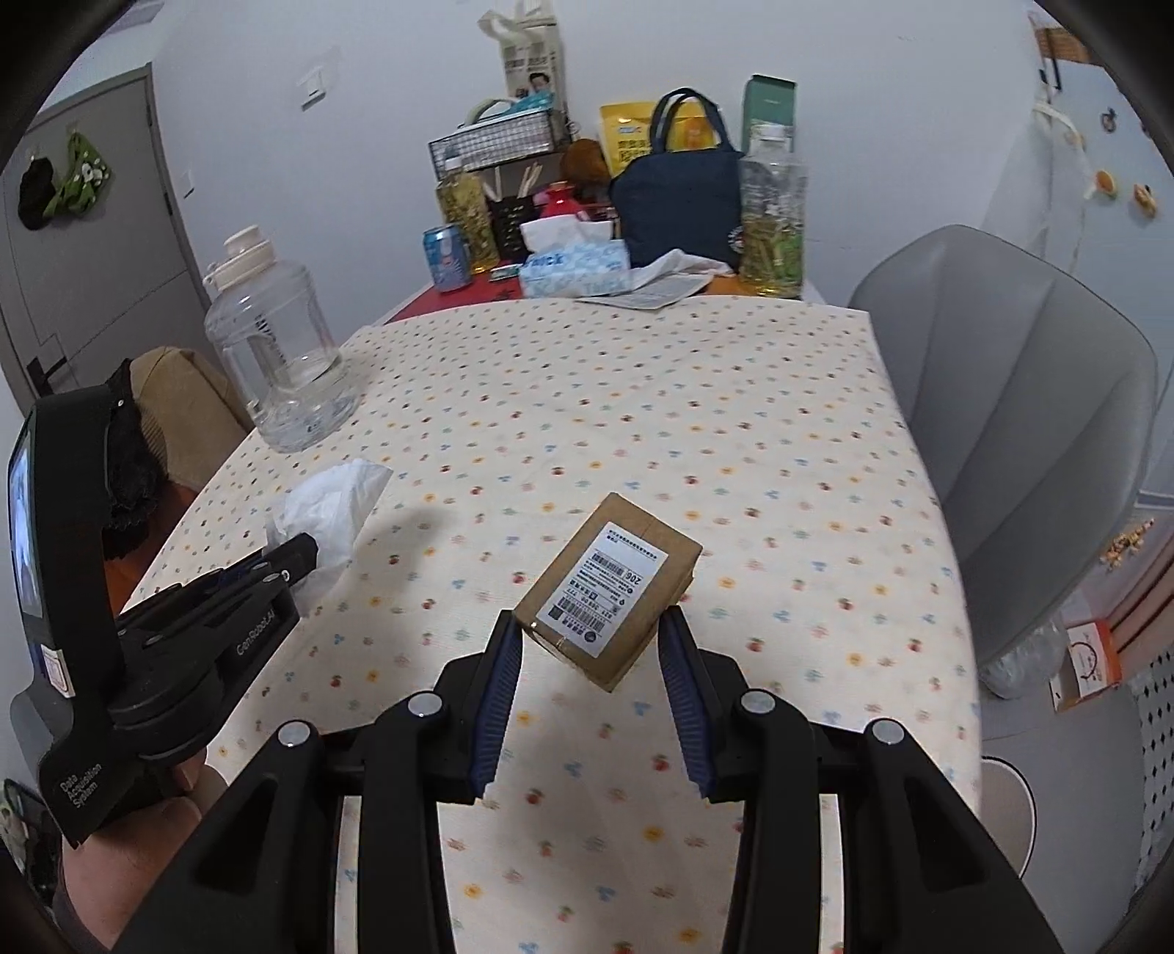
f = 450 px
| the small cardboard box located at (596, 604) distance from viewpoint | 11.6 centimetres |
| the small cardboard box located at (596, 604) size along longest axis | 4.5 centimetres |
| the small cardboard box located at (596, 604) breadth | 3.2 centimetres |
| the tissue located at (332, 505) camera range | 19.6 centimetres |
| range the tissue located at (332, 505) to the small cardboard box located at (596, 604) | 15.2 centimetres |
